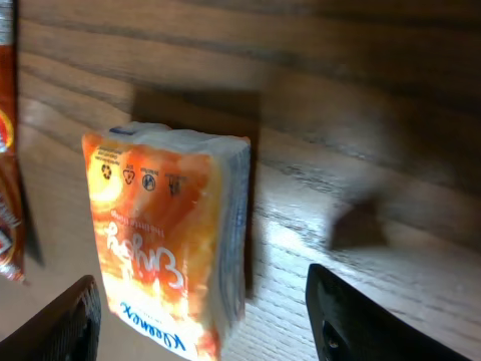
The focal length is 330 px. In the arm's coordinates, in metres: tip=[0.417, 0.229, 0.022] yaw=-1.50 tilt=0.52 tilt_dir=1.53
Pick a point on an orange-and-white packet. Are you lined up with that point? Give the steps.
Orange-and-white packet: at (167, 174)
Spot straight below the gripper: (194, 297)
Gap right in the picture ≈ -0.010 m
Gap up in the picture ≈ 0.036 m
Picture right, in the arm's axes = (cos(yaw), sin(yaw)) = (cos(-1.50), sin(-1.50)) = (0.071, -0.997)
Picture up, in the arm's axes = (-sin(yaw), cos(yaw)) = (0.997, 0.071)
Move = gap right · picture right + gap up · picture up = -0.010 · (0.071, -0.997) + 0.036 · (0.997, 0.071) = (0.035, 0.013) m
Target = tip + move = (0.417, 0.229) + (0.035, 0.013) = (0.452, 0.242) m
Length of the move = √(0.035² + 0.013²) = 0.037 m
Lined up (within 0.02 m)? 0.037 ≥ 0.02, so no
